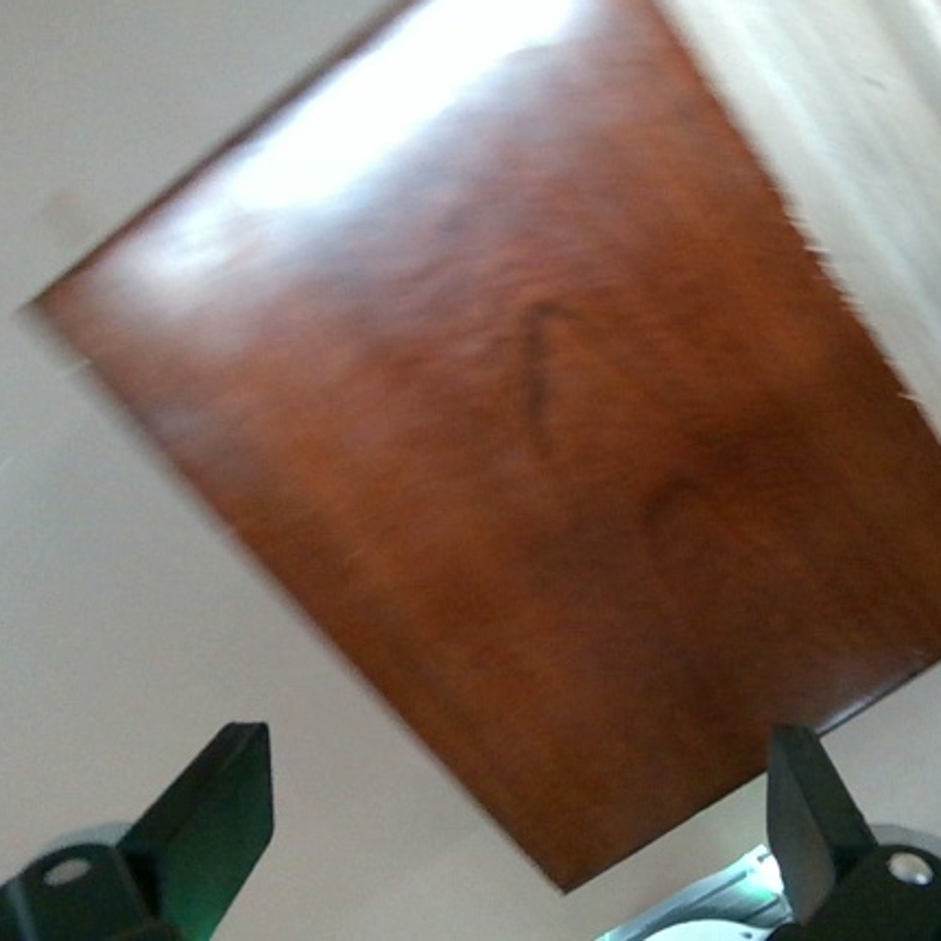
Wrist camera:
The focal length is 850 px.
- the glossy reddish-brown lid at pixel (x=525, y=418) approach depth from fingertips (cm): 17.3
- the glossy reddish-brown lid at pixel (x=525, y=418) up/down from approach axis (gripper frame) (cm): up by 5.1
